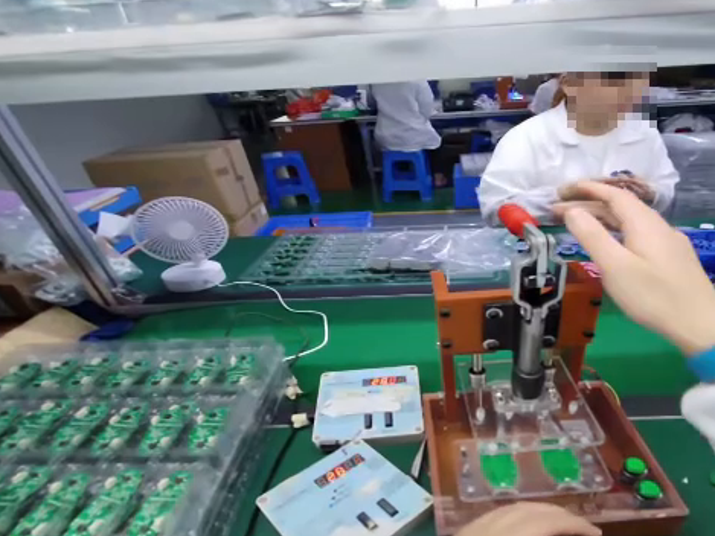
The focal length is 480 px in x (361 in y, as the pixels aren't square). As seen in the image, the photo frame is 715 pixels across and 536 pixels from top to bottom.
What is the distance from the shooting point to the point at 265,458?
52.1 centimetres

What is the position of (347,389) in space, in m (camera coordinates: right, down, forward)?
(-0.008, 0.190, 0.560)

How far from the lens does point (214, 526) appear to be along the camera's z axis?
42.5 centimetres

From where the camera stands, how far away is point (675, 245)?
0.831ft

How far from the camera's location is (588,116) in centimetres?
98.4

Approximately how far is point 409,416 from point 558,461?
0.585 ft

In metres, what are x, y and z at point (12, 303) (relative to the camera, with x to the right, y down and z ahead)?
(-0.595, 0.085, 0.942)

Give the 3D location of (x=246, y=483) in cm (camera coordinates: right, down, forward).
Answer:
(-10.7, 28.9, 48.9)

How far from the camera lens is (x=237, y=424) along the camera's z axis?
1.597ft

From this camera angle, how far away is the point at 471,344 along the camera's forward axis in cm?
35.4

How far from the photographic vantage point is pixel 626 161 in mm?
1123

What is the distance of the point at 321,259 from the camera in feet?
3.444

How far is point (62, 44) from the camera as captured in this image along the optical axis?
36.6 centimetres
